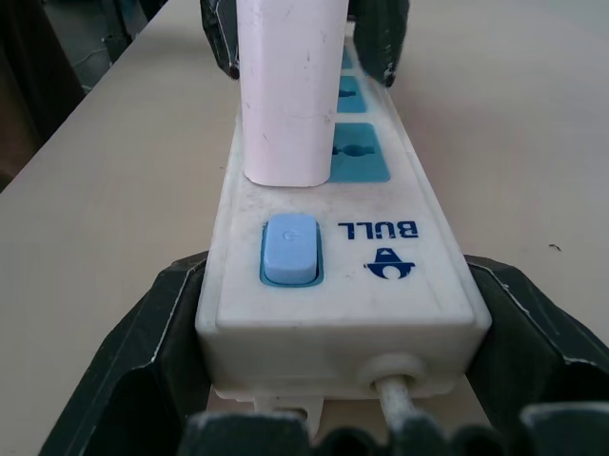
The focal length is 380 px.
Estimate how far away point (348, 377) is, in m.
0.075
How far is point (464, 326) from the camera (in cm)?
6.7
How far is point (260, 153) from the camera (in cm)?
8.7
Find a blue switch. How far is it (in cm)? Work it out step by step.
Location: (290, 250)
Edges: (262, 249), (320, 249)
Size in pixels = 320 - 262 = 58 px
Physical size ≈ 1.2 cm
Depth = focal length × physical size / size in pixels = 380 × 1.2 / 58 = 7.9 cm
